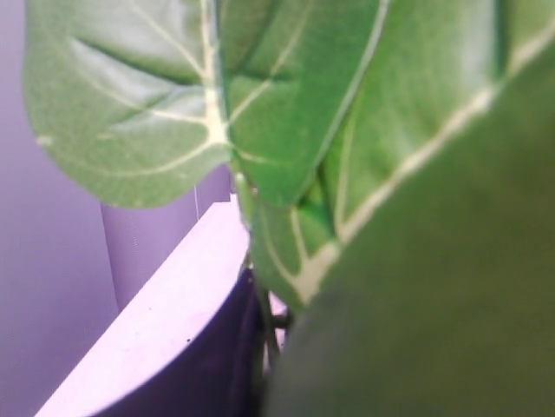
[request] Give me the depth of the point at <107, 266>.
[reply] 104.2 centimeters
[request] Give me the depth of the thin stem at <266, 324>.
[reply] 8.8 centimeters
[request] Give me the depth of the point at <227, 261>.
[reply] 56.2 centimeters
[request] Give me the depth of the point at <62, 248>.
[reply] 87.8 centimeters
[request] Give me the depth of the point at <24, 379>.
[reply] 77.5 centimeters
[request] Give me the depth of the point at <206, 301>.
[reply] 47.6 centimeters
